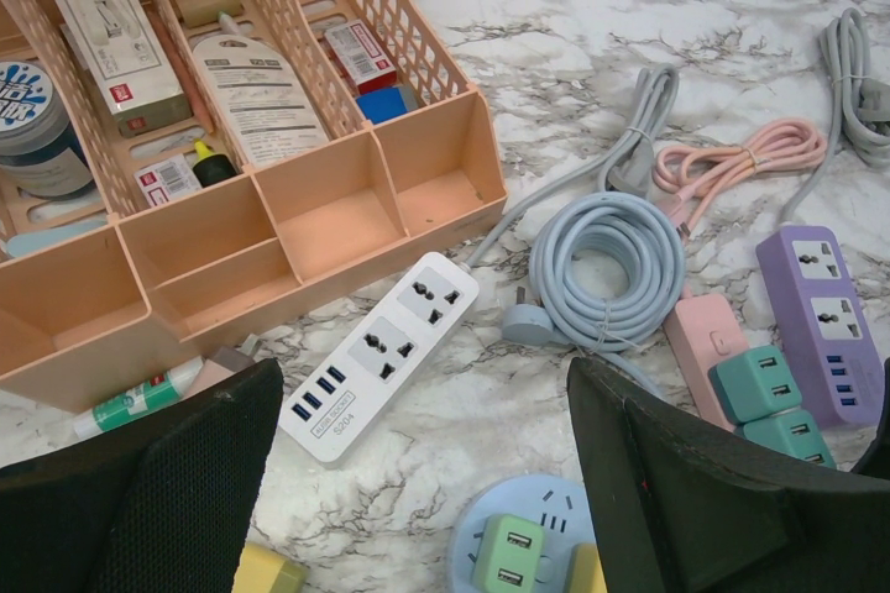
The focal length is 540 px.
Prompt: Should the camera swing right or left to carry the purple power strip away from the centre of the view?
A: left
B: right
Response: A

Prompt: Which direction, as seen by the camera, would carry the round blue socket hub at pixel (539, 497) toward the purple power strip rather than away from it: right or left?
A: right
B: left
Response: A

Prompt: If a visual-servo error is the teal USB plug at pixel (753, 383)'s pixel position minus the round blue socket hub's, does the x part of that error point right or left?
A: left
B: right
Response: B

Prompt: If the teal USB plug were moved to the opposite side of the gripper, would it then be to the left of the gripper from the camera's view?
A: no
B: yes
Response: B

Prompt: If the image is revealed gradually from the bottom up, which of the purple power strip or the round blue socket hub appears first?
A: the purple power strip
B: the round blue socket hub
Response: B

